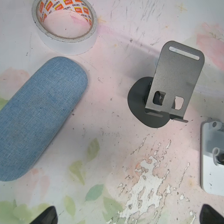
(1) how far is the blue fabric oval case at (x=29, y=120) off the gripper centerline, left or right?
Solution: left 0.111 meters
(2) Is the white tape roll at (x=64, y=20) leftward or rightward of the gripper?
Solution: left
(3) Tell me how much farther the gripper must advance to line up with the white tape roll at (x=64, y=20).
Solution: 0.234 meters
